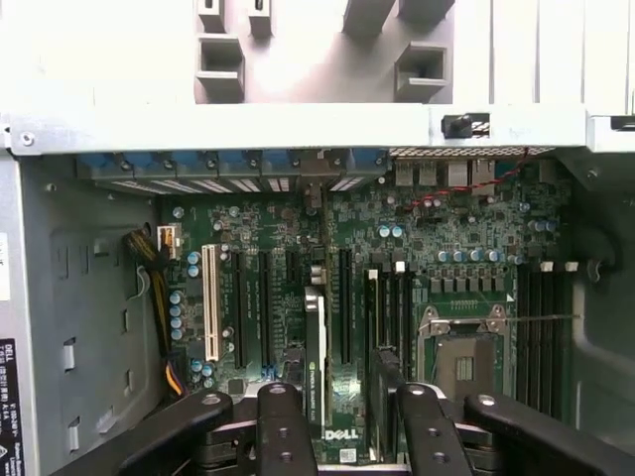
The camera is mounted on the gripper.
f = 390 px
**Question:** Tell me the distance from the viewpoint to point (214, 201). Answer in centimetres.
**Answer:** Roughly 29.5 centimeters from the viewpoint.

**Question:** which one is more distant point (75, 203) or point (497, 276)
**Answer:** Point (497, 276) is more distant.

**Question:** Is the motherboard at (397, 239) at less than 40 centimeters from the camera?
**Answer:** Yes.

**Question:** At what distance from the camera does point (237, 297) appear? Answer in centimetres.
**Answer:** Looks like 29.5 centimeters.

